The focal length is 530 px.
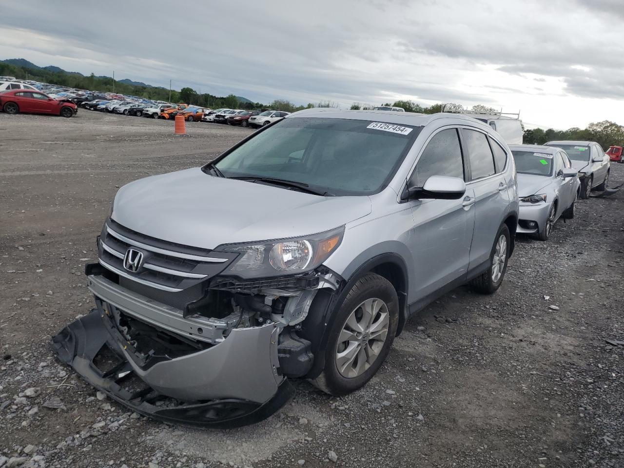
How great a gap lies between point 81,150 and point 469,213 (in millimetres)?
14485

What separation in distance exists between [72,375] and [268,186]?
1838mm

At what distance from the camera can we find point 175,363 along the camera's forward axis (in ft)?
9.26

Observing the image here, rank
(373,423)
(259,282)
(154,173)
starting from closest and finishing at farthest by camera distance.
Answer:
(259,282), (373,423), (154,173)

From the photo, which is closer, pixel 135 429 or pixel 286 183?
pixel 135 429

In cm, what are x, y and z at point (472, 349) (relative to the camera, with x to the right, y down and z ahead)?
(137, 99, 450)

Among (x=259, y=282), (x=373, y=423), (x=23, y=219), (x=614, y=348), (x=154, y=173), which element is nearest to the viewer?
(x=259, y=282)

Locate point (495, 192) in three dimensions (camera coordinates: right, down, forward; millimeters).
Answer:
(1796, -404, 5168)

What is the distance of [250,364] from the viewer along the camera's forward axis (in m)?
2.77

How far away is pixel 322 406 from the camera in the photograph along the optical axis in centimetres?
344

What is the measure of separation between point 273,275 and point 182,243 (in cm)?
53

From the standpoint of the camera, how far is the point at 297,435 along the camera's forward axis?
313cm

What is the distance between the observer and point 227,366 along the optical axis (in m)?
2.74

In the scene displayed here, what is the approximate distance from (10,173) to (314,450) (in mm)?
11010

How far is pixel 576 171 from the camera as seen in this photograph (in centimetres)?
975

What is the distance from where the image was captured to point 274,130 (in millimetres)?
4711

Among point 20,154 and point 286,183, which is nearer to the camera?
point 286,183

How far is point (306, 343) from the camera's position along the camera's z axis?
2.92 meters

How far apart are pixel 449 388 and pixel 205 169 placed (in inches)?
101

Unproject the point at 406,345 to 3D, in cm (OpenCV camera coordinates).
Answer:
(80, 94, 443)

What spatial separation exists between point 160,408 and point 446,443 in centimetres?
169

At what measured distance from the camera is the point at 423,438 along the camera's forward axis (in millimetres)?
3186

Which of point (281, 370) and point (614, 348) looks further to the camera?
point (614, 348)
